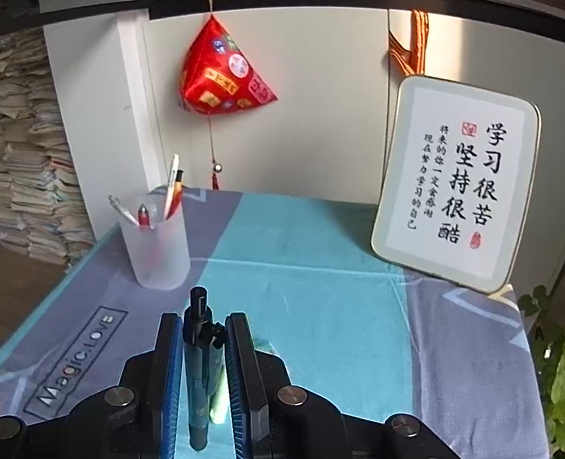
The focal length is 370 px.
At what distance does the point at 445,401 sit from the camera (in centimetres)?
30.3

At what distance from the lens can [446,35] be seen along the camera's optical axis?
0.595m

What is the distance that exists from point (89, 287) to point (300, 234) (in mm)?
293

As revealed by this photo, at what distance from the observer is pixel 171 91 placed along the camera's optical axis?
0.775 metres

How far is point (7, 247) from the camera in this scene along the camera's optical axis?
1.326m

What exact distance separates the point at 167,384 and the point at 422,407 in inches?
11.74

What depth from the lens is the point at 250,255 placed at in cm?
48.8

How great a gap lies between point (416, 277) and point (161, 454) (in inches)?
16.89

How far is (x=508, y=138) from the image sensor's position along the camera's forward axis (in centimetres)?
38.9

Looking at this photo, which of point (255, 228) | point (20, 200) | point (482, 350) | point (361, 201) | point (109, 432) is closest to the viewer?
point (109, 432)

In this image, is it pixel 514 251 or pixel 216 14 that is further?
pixel 216 14

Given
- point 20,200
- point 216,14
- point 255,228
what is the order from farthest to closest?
point 20,200 > point 216,14 > point 255,228

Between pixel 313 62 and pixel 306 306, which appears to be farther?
pixel 313 62

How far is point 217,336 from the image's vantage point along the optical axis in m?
0.118

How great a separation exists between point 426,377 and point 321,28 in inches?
24.07

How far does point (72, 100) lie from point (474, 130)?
844mm

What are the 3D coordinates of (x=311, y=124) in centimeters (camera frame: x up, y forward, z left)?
(21.6, 75.7, -6.4)

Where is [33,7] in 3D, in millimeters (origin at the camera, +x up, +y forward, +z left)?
(358, 413, 369)

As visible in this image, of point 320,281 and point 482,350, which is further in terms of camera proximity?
point 320,281

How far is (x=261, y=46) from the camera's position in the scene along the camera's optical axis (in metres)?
0.684

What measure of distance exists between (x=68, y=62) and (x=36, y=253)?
35.76 inches

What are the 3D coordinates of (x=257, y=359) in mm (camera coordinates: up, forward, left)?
(-34, 95, 6)

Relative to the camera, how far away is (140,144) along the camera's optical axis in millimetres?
802
